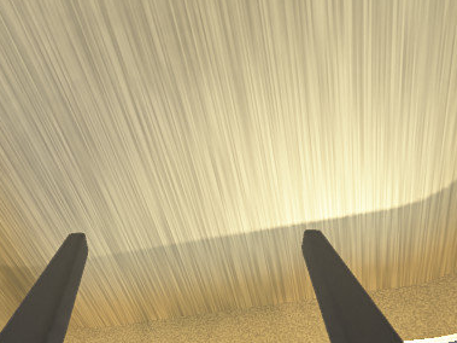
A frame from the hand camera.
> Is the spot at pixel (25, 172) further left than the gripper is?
Yes
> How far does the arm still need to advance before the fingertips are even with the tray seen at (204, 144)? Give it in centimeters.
About 9 centimeters
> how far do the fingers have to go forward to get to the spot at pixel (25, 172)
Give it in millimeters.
About 89 millimeters
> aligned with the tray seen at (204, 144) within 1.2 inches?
Yes
